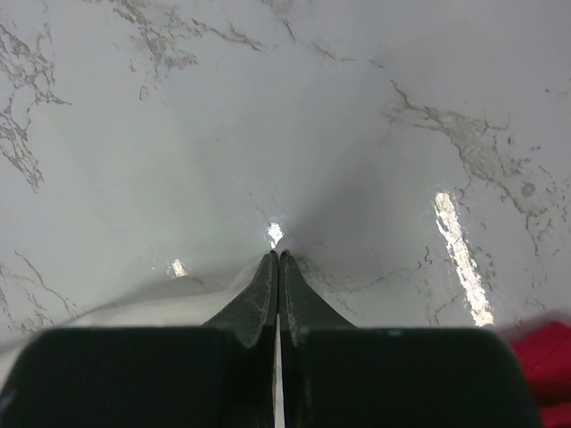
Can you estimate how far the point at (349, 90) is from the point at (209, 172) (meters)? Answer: 0.068 meters
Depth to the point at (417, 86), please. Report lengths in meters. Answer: 0.122 meters
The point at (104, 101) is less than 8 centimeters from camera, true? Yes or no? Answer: No
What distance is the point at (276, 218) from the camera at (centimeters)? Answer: 15.1 centimeters
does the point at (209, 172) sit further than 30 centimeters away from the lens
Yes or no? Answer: No
